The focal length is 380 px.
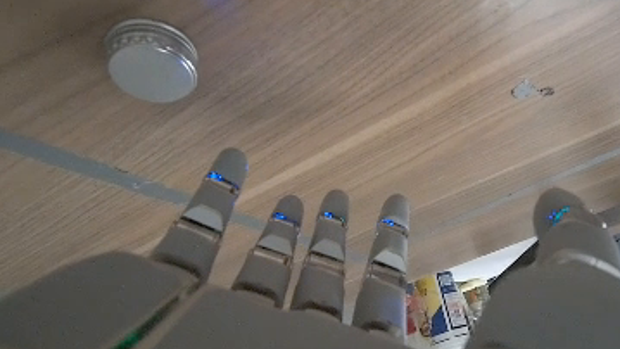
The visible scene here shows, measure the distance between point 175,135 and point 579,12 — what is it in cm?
25.7

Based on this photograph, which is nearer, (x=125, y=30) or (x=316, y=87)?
(x=125, y=30)

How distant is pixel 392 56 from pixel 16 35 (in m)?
0.171

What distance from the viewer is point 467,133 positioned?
30.6 cm

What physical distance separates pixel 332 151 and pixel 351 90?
0.202 feet

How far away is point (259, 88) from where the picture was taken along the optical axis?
0.779 ft

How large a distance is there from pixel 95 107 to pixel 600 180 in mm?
539

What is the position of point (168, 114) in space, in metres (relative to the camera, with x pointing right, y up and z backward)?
(-0.077, 0.030, -0.247)

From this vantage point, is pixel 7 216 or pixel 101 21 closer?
pixel 101 21

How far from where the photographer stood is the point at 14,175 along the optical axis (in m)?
0.277

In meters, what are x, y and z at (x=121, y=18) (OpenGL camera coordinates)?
(-0.077, 0.061, -0.195)

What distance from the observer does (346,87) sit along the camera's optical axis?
244mm

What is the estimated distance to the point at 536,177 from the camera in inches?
15.78

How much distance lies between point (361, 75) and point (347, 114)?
0.035m

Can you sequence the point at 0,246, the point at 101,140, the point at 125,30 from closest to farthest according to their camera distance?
1. the point at 125,30
2. the point at 101,140
3. the point at 0,246

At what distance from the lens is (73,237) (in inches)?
13.89

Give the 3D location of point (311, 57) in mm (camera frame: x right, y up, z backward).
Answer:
(4, 58, -221)

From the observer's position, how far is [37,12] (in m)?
0.191

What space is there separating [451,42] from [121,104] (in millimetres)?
186

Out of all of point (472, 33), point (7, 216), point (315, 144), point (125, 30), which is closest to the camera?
point (125, 30)

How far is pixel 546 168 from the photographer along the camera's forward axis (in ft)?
1.266

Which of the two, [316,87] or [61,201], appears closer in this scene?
[316,87]

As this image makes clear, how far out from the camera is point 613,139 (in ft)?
1.150
